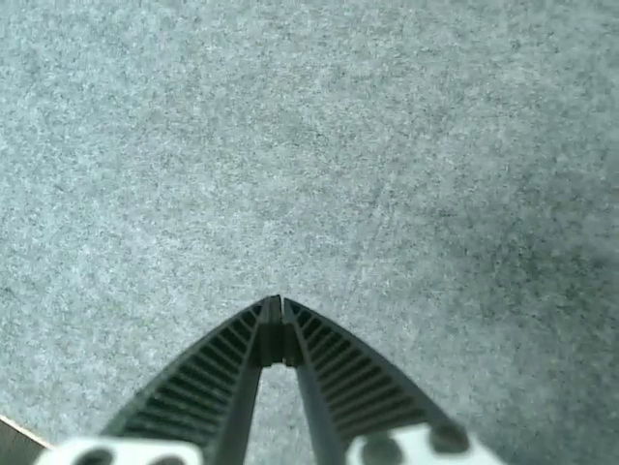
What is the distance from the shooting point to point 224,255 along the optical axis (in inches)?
11.50

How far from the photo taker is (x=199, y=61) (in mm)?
309

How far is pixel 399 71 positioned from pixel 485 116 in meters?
0.062

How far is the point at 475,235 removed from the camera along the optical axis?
26.9 centimetres

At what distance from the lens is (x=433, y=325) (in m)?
0.266

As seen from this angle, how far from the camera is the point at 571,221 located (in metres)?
0.262

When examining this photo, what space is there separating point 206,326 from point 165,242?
0.064 m

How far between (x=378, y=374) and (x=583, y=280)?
8.62 inches

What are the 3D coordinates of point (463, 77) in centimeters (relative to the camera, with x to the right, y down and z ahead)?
(10.0, -10.0, 28.1)

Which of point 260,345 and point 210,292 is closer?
point 260,345

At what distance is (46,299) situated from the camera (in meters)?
0.306

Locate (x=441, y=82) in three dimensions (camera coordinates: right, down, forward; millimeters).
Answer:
(86, -96, 282)

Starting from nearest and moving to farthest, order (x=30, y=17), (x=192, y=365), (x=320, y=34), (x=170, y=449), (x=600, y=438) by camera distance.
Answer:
(x=170, y=449) < (x=192, y=365) < (x=600, y=438) < (x=320, y=34) < (x=30, y=17)

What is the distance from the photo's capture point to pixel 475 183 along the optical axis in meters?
0.273

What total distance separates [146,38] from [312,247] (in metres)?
0.194

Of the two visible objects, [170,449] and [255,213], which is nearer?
[170,449]

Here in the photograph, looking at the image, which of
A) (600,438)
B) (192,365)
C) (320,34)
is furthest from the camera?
(320,34)

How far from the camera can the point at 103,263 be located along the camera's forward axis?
303 millimetres

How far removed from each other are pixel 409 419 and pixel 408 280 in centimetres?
19.5

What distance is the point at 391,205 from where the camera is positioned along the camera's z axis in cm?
27.8

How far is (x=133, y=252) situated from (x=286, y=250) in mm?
107

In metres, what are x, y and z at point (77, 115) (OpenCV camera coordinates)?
(-0.167, -0.085, 0.318)
